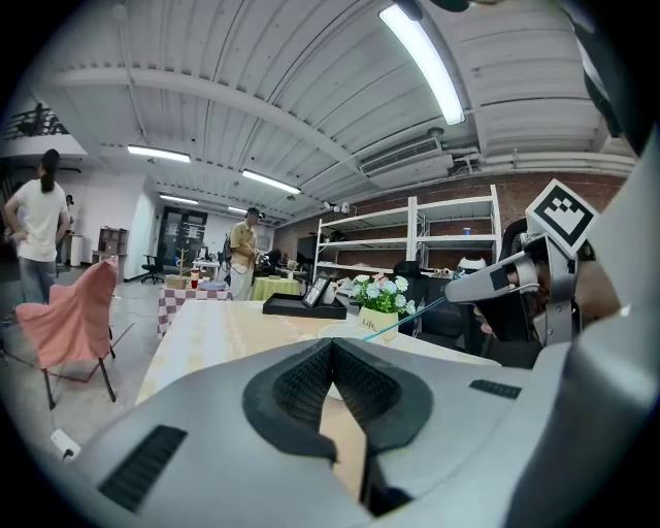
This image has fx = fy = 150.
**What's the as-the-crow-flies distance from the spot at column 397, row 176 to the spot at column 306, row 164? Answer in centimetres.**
167.4 centimetres.

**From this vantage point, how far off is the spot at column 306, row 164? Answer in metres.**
2.675 metres.

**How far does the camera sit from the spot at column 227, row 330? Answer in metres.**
0.331 metres.

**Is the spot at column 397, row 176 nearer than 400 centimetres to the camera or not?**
Yep.

